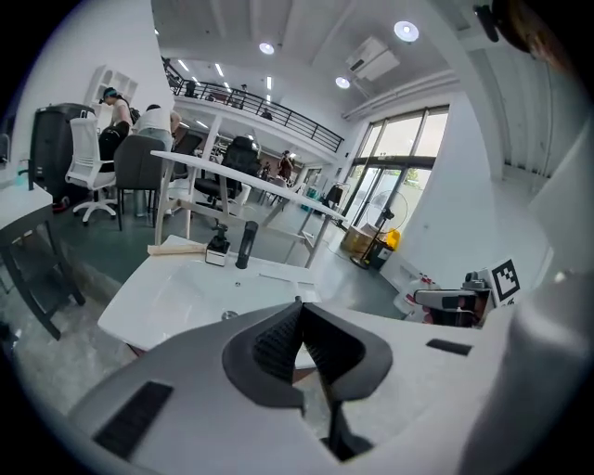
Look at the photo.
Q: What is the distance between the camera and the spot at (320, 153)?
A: Looks like 213.4 in.
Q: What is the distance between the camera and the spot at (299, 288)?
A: Looks like 20.6 in.
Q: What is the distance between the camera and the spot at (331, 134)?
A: Looks like 208.8 in.
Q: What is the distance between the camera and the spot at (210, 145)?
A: Looks like 167.1 in.
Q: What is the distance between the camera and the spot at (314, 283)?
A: Looks like 22.9 in.
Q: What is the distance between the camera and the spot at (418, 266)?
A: Looks like 75.4 in.
